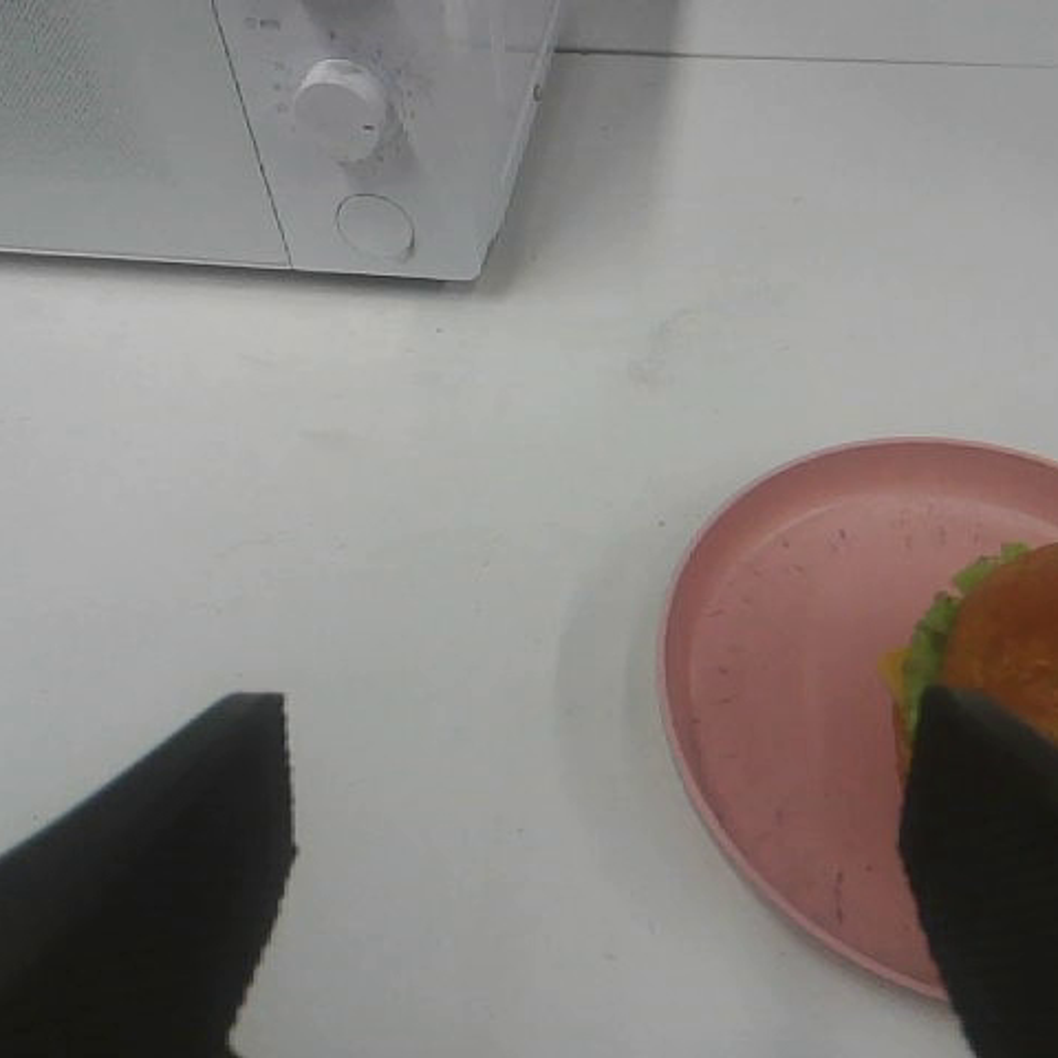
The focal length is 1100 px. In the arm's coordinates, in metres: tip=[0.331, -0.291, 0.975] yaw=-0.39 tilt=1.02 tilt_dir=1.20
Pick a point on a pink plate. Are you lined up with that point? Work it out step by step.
Pink plate: pixel (796, 638)
Spot straight below the gripper: below the image
Offset right in the image ≈ 0.073 m
Offset up in the image ≈ 0.153 m
Image right, in the arm's axes = (cos(yaw), sin(yaw)) = (cos(-0.39), sin(-0.39)) = (0.925, -0.380)
Image up, in the arm's axes = (-sin(yaw), cos(yaw)) = (0.380, 0.925)
Move = offset right × image right + offset up × image up = 0.073 × (0.925, -0.380) + 0.153 × (0.380, 0.925) = (0.126, 0.114) m
Target = tip + move = (0.331, -0.291) + (0.126, 0.114) = (0.457, -0.177) m
Length of the move = √(0.126² + 0.114²) = 0.170 m
Lined up (within 0.02 m)? 0.170 ≥ 0.02, so no
